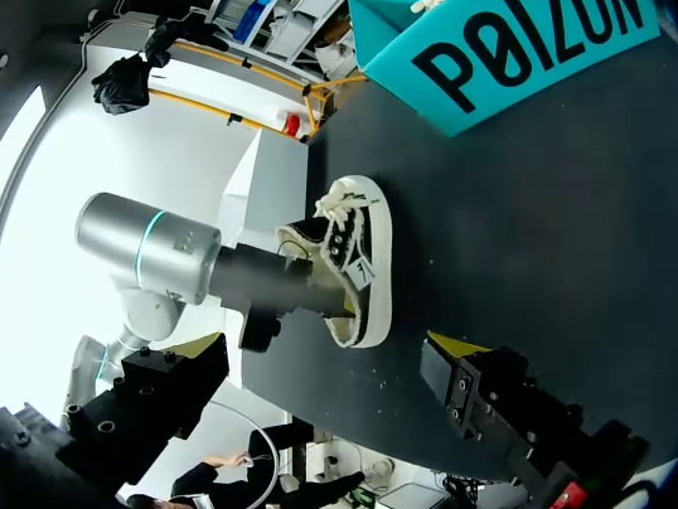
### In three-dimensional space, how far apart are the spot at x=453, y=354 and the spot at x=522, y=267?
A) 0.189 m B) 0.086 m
A) 0.189 m

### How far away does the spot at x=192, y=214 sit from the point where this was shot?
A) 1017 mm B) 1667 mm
B) 1667 mm

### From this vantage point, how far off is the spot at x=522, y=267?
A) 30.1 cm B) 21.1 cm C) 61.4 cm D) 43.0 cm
B) 21.1 cm

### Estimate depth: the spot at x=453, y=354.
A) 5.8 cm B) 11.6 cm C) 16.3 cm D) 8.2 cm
D) 8.2 cm

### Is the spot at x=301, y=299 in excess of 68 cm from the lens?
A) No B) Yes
A) No

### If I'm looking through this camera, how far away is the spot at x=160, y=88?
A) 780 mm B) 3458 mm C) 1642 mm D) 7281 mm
C) 1642 mm

